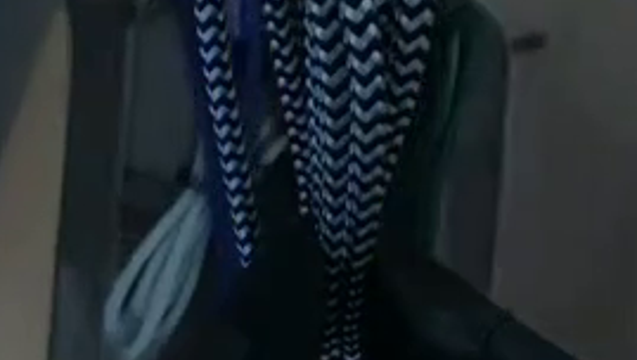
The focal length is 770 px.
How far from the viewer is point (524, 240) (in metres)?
0.261

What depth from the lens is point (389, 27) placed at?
3.38 inches

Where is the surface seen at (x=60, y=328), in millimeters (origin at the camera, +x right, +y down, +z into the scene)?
(-83, 47, 243)

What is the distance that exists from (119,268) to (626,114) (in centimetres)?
17.5

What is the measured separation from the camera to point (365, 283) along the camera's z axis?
0.092 meters

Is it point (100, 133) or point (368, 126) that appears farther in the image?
point (100, 133)

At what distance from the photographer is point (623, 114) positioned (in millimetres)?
263

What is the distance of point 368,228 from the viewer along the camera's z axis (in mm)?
93

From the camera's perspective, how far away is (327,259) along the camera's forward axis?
0.314ft

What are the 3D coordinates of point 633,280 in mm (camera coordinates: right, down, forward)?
(106, 34, 267)

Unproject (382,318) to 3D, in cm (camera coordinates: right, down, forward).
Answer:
(0.7, 1.5, 8.6)

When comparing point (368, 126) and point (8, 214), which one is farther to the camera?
point (8, 214)

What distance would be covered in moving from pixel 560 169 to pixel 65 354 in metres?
0.173

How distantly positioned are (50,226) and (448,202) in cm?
12.8

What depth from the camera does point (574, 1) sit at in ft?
0.851

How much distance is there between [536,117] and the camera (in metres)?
0.259

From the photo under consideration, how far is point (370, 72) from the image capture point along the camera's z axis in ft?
0.285

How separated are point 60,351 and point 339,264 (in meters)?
0.175

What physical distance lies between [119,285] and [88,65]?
70 millimetres

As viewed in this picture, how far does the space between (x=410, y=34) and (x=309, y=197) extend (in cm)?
2.5
